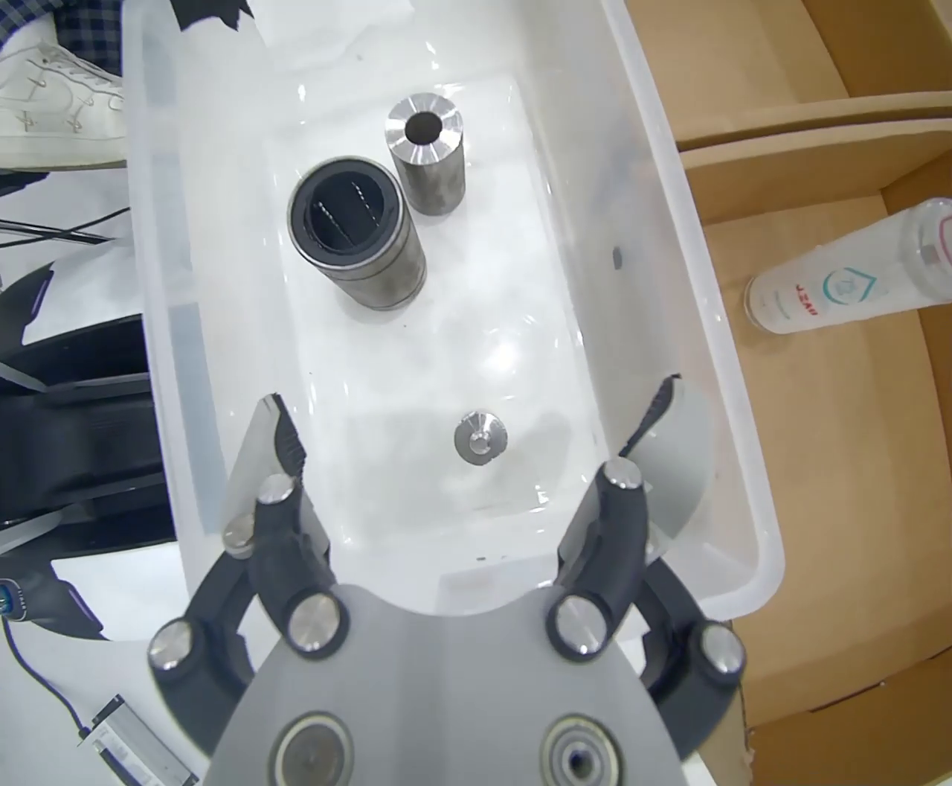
Input: Give a pixel on the small bottle, and its distance along the optical axis in inches.
Output: (847, 284), 5.6 inches
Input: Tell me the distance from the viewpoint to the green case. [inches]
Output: This image doesn't seem to have a green case in it.
Input: Find the depth of the cardboard box at pixel (819, 446). [inches]
Output: I'd estimate 7.8 inches.
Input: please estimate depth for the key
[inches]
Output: This image doesn't seem to have a key in it.
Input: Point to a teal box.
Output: I don't see any teal box in this image.
